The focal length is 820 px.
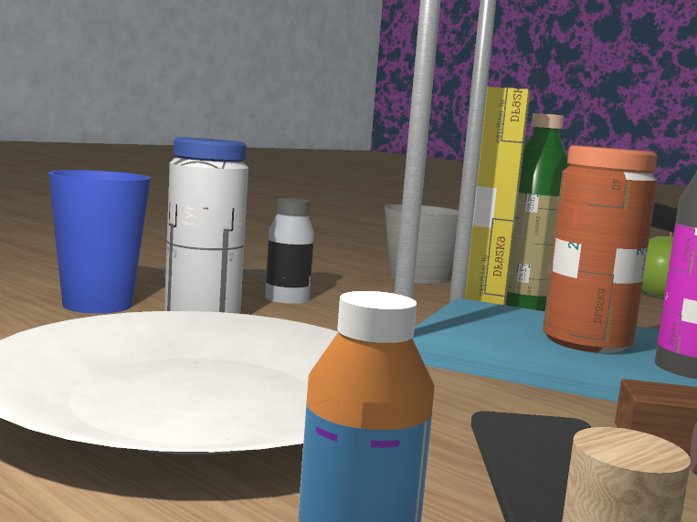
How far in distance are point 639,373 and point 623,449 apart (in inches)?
10.32

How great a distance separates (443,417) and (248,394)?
0.120 meters

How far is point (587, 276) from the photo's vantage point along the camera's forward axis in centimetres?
59.1

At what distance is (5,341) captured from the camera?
50.2 cm

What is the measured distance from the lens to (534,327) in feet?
2.188

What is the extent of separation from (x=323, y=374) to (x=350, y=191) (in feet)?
5.252

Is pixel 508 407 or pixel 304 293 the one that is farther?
pixel 304 293

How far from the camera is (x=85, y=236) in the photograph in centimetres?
65.2

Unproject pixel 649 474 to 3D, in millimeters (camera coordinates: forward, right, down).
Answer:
(295, 109, 77)

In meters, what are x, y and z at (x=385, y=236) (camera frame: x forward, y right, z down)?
(1.224, 0.055, -0.036)

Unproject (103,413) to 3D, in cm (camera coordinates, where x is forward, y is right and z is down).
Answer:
(45.1, -13.5, 8.5)

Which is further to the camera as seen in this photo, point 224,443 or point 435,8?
point 435,8

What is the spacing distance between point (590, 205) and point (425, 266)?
32.1 cm

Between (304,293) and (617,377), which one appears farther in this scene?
(304,293)

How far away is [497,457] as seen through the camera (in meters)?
0.423

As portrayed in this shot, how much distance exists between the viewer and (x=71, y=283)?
2.185 feet

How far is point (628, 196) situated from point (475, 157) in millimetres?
178

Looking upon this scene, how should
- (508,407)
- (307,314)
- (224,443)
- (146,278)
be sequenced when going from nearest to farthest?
(224,443) < (508,407) < (307,314) < (146,278)

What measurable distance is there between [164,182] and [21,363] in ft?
4.344

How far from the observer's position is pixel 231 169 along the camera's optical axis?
639 millimetres

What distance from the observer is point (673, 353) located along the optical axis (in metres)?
0.565

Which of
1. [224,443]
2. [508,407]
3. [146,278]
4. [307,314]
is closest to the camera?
[224,443]

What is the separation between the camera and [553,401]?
1.775 feet
